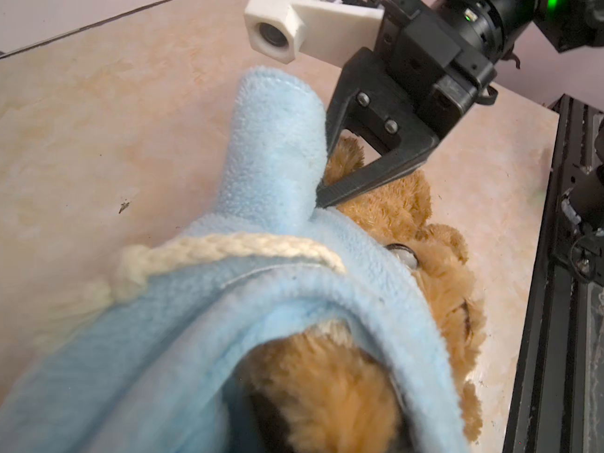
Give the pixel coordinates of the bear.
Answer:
(335, 400)

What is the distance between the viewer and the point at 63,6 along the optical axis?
1.701ft

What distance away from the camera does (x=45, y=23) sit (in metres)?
0.51

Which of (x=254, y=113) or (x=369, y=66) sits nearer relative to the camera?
(x=254, y=113)

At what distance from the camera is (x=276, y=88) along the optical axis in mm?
126

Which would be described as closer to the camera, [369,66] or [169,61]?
[369,66]

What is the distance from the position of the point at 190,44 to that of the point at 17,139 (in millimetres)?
260

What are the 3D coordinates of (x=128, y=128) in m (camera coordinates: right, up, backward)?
(-0.206, 0.113, -0.412)

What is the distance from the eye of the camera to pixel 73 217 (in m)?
0.34

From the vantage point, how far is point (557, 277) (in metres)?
0.33

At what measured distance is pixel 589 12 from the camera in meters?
0.14

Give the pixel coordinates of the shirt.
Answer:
(238, 327)

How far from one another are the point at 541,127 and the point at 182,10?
668mm

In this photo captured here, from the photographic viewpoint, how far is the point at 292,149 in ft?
0.39

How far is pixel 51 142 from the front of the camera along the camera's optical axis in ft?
1.29

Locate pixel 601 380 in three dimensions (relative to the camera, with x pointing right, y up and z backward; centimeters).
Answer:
(29.2, -14.1, -27.0)

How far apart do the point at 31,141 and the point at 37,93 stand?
83 mm

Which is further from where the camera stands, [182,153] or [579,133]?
[579,133]

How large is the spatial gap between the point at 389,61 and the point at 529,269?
31.0 centimetres
